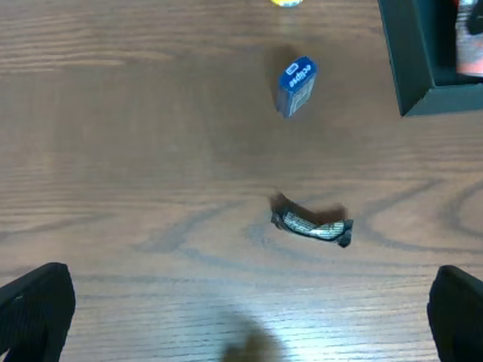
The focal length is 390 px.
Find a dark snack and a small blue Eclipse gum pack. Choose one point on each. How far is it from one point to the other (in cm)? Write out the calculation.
Dark snack: at (325, 225), depth ≈ 38.2 cm
Small blue Eclipse gum pack: at (296, 80), depth ≈ 37.2 cm
Difference across the image ≈ 14.4 cm
Depth difference = 38.2 − 37.2 = 1.0 cm
Distance = √(difference across the image² + depth difference²) = √(14.4² + 1.0²) = 14.4 cm
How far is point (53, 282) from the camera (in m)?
0.089
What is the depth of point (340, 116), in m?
0.443
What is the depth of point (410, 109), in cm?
41.6
